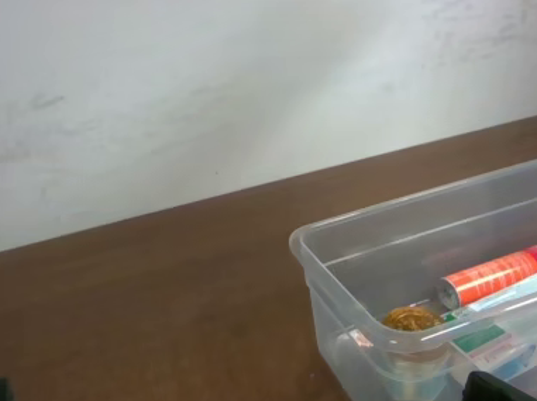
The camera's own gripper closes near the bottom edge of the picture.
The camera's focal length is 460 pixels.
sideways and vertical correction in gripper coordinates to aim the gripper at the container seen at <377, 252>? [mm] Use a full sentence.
The alignment correction needed for the container seen at <377, 252> in the gripper's frame is 105 mm to the right and 94 mm down.

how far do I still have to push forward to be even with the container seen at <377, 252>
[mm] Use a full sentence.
Along where the gripper points, the separation between its tips and the container seen at <377, 252> is 243 mm.

